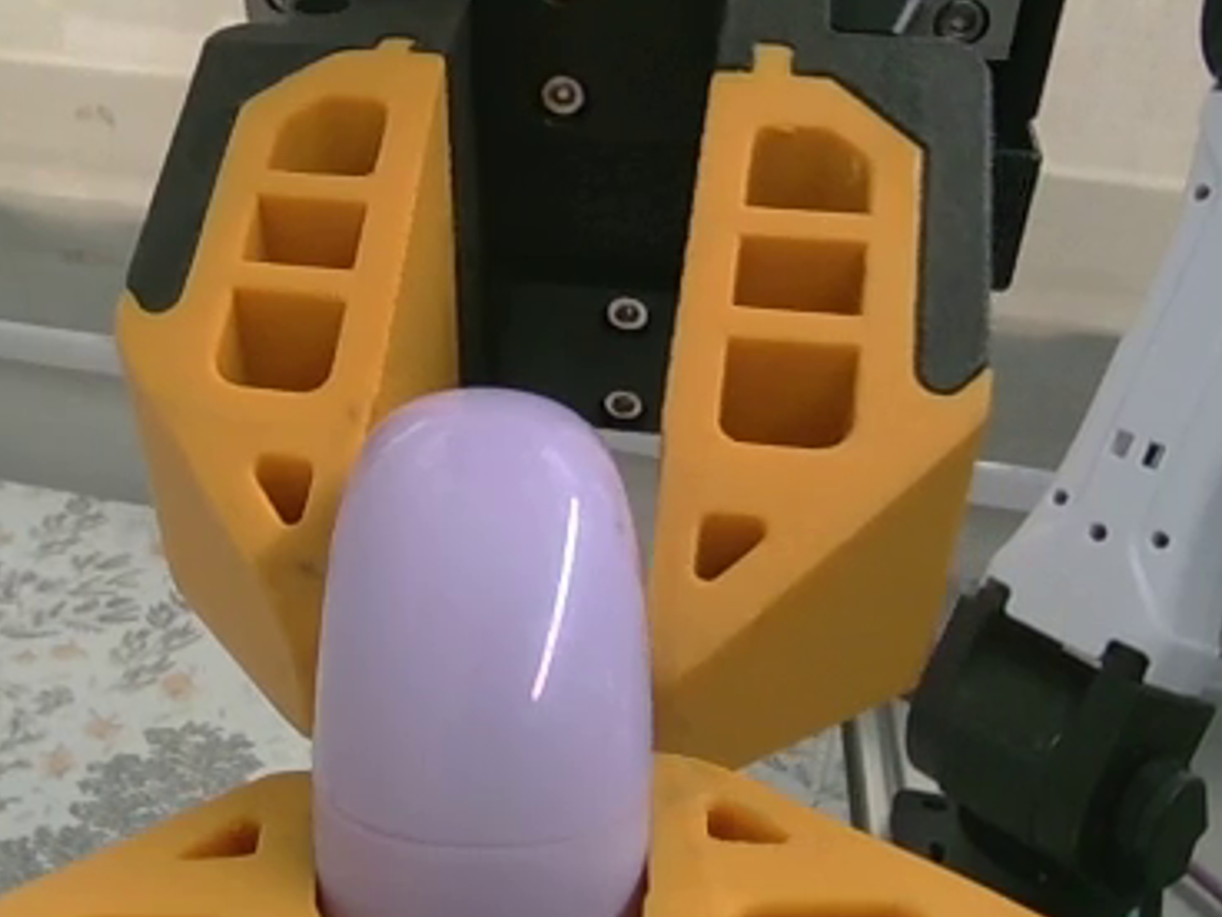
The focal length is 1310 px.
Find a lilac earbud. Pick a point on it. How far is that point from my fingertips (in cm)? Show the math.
Where the fingertips would meet: at (480, 843), depth ≈ 9.3 cm
Lilac earbud: at (486, 656), depth ≈ 7.0 cm
Ahead = object depth − fingertip depth = 7.0 − 9.3 = -2.3 cm
Right of the fingertips ≈ 0.0 cm
Down from the fingertips ≈ -1.9 cm
Distance = √(ahead² + right² + down²) = √((-2.3)² + 0.0² + (-1.9)²) = 3.0 cm
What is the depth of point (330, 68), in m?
0.129
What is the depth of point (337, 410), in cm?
10.7
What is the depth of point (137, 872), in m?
0.076
